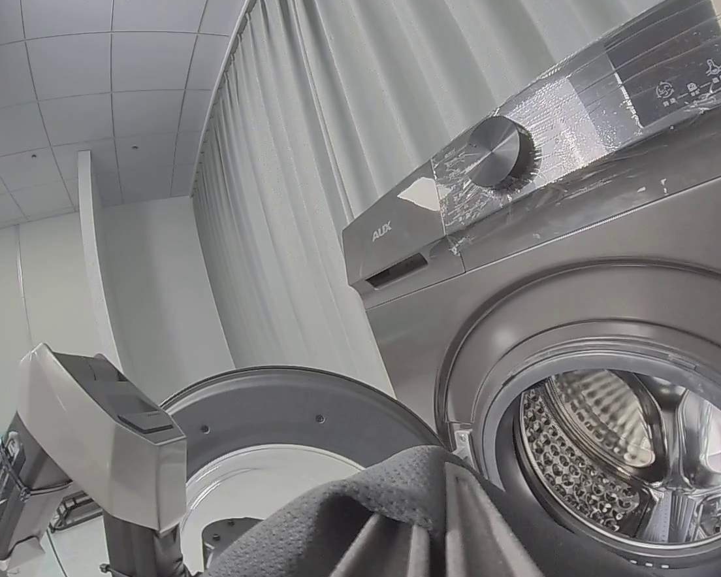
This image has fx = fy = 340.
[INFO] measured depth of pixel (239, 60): 2187 millimeters
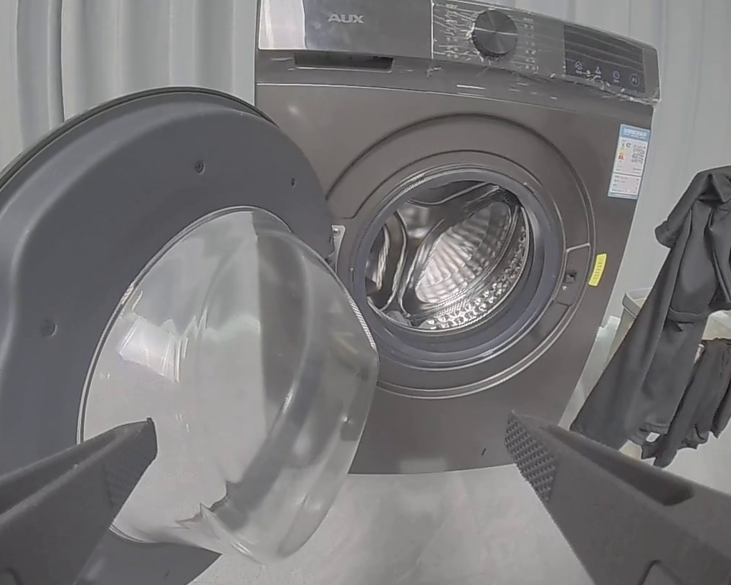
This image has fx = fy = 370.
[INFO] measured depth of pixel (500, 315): 651 millimeters
